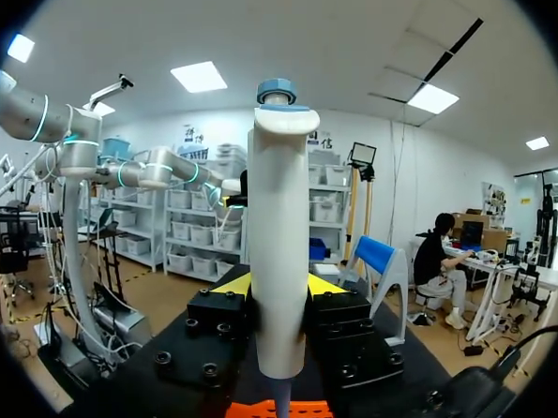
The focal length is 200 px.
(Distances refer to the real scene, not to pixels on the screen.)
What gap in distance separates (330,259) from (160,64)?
3112 millimetres

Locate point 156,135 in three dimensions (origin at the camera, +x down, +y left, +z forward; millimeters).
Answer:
(-1343, 2281, 2969)

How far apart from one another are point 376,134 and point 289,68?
166.0 centimetres

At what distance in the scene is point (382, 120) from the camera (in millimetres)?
2612

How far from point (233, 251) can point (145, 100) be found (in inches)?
111.74

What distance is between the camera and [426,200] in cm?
255.0

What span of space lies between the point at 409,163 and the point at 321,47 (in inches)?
86.82

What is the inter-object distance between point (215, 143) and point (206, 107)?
27.59 inches

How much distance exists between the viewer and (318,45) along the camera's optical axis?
1374mm

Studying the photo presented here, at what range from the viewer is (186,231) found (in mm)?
2398

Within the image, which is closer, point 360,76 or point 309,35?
point 309,35

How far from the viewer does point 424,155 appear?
2.547 metres

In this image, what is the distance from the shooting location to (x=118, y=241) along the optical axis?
251.5 centimetres

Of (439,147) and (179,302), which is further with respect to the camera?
(439,147)

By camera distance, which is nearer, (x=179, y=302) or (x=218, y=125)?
(x=179, y=302)

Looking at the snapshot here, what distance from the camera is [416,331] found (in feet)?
4.233

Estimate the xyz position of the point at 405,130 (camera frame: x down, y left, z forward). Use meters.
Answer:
(-1.272, -2.081, 2.581)

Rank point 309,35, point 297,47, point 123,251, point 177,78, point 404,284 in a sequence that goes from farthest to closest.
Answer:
point 123,251, point 177,78, point 297,47, point 309,35, point 404,284

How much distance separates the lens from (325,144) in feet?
8.853

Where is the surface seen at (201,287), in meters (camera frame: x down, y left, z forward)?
(0.992, 0.980, 2.225)

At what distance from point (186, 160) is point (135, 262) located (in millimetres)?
2727

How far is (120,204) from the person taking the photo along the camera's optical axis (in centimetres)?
281.5

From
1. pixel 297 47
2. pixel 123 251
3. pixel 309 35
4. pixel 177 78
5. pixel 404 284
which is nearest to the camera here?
pixel 404 284
